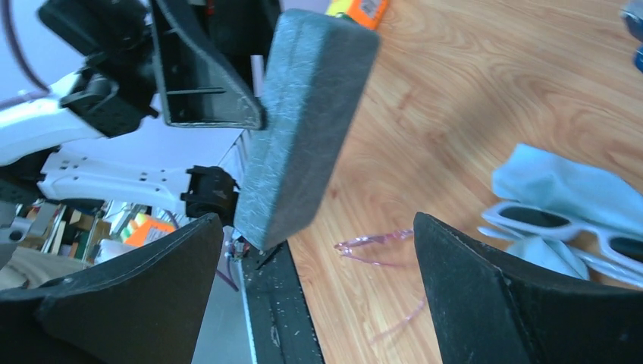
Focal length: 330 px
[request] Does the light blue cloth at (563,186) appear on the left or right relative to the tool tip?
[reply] right
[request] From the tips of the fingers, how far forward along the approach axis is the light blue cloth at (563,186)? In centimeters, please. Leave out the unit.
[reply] 7.7
